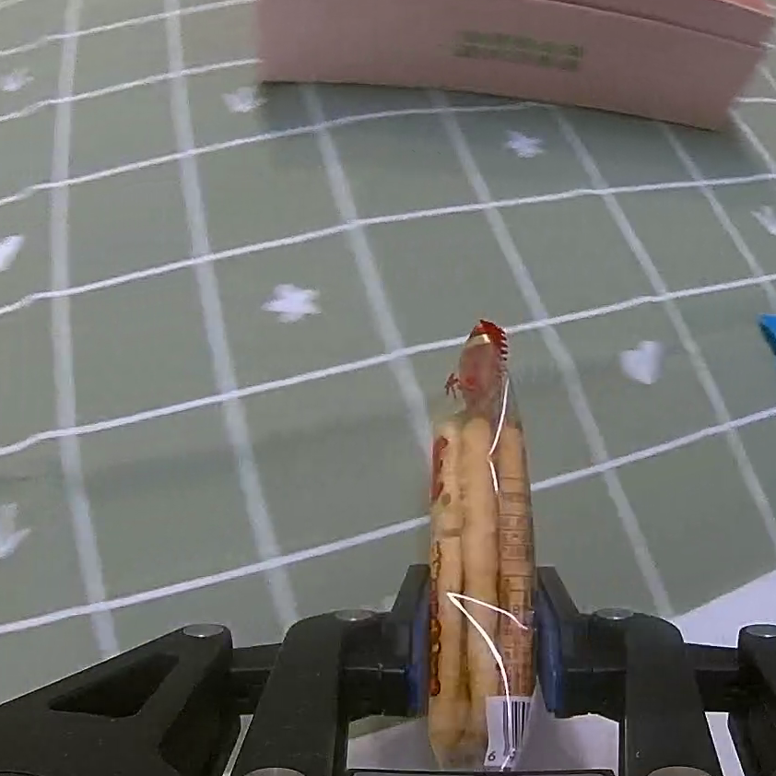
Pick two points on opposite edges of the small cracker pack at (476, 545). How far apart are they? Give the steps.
Physical span: about 2.1 cm
Opposite edges: (431, 545), (532, 545)
Span in pixels = 532 - 431 = 101 px
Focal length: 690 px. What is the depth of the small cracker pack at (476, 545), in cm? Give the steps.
Depth = focal length * physical span / span in pixels = 690 * 2.1 / 101 = 14.3 cm
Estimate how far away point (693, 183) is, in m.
0.27
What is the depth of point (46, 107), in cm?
22.2
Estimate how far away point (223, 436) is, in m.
0.18
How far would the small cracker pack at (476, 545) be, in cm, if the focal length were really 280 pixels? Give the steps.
Depth = focal length * physical span / span in pixels = 280 * 2.1 / 101 = 5.8 cm
